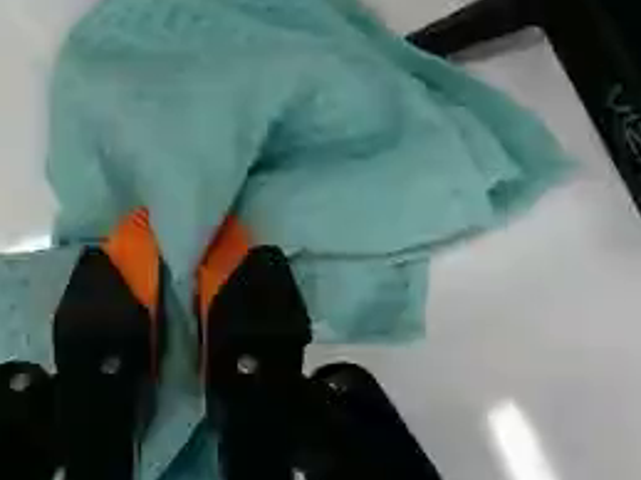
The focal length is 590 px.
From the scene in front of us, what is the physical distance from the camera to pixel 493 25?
0.721ft

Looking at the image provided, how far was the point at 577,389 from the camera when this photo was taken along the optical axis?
237mm

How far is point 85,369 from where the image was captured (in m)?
0.11

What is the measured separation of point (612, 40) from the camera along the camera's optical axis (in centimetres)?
18.2

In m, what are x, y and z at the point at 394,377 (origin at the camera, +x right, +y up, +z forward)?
(0.023, -0.045, 0.225)

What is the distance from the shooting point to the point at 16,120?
202 mm

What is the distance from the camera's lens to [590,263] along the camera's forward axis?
0.24 metres

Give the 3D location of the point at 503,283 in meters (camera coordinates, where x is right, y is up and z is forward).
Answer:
(0.061, -0.013, 0.236)

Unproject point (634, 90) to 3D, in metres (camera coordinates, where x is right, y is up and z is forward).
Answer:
(0.085, 0.043, 0.184)

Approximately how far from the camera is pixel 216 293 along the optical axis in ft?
0.41

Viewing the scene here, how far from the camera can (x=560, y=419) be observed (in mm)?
235

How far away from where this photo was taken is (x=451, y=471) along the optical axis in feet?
0.74
